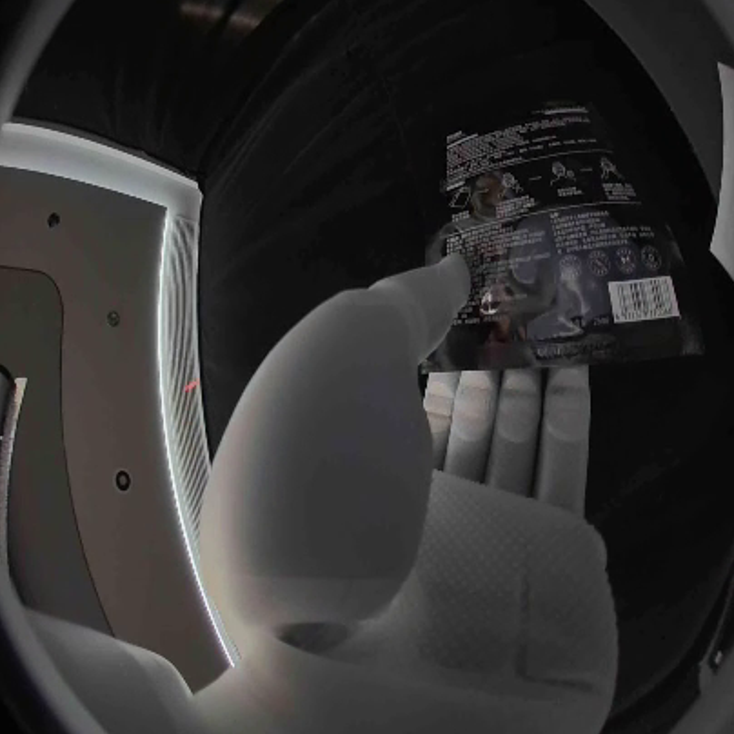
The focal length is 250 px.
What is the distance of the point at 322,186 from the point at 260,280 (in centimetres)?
35.4

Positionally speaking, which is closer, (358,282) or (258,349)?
(358,282)

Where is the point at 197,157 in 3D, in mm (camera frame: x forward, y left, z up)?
(1064, 1032, 957)

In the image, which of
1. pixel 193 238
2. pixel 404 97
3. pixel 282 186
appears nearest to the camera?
pixel 404 97

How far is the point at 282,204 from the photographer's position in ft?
2.571

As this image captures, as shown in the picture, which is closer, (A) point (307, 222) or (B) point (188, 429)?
(A) point (307, 222)

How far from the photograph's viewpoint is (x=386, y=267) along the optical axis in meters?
0.561

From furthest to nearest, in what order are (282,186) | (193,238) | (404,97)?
1. (193,238)
2. (282,186)
3. (404,97)

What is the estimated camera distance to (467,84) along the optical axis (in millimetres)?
425

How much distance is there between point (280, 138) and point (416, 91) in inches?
23.48

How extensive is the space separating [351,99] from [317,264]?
0.469 metres

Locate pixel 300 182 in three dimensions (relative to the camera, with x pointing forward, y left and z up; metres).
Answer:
(0.732, 0.234, 0.493)

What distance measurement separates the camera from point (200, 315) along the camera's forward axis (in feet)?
3.667

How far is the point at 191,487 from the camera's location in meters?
0.935

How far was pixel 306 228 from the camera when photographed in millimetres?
713

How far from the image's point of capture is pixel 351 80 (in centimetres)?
61.7

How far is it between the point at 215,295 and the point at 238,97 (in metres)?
0.867

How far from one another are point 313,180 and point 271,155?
34.2 centimetres

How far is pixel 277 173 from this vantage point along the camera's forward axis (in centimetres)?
81.0

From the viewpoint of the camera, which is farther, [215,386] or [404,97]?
[215,386]

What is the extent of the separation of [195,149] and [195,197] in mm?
232

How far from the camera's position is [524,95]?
1.171 feet

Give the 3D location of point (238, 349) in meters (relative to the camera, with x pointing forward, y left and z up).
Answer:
(0.911, 0.507, 0.049)
